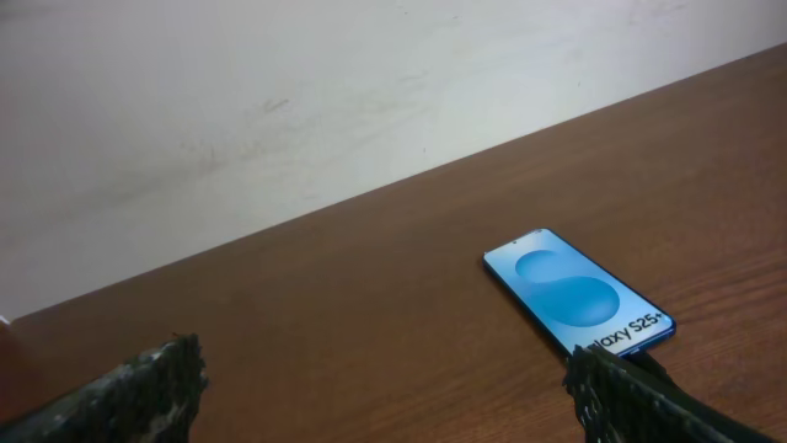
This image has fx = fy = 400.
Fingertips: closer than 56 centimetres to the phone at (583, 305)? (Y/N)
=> Y
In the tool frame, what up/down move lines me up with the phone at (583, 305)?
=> 12.0 centimetres down
